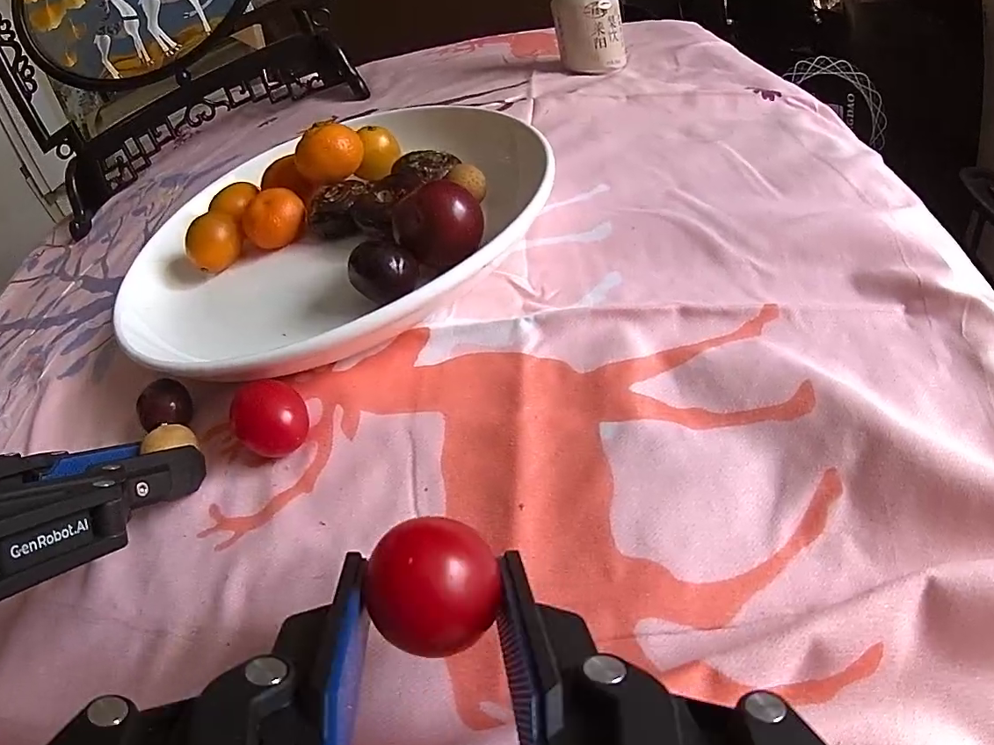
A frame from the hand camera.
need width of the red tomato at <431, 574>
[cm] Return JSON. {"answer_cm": 2.7}
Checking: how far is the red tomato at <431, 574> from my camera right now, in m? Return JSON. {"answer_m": 0.101}
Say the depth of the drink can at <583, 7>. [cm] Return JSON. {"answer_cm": 35.8}
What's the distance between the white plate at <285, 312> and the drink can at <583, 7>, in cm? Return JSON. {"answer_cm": 39.3}
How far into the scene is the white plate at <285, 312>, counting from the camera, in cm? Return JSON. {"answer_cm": 25.5}
